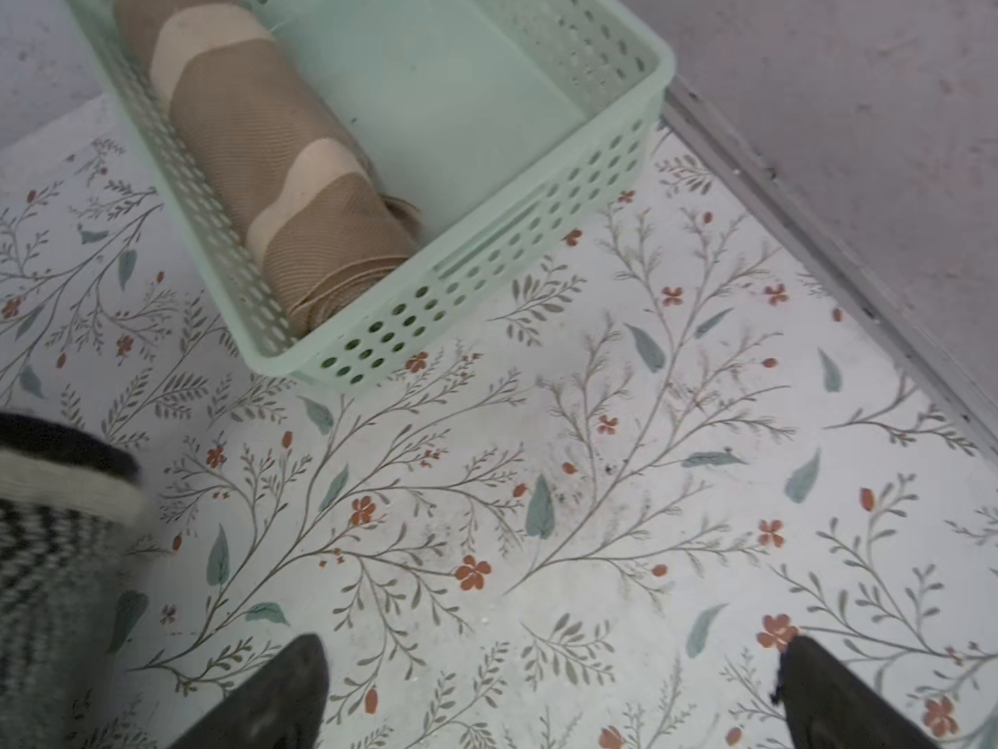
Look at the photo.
My fingers reach the mint-green basket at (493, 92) once I move 0.050 m left, 0.124 m up and 0.346 m forward.
The up/down move of the end effector in its own frame that lines it up with the brown-and-beige cloth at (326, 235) is 0.052 m up.
The brown-and-beige cloth lies to the gripper's left.
Depth-wise, along the approach, the brown-and-beige cloth lies in front of the fingers by 0.188 m.
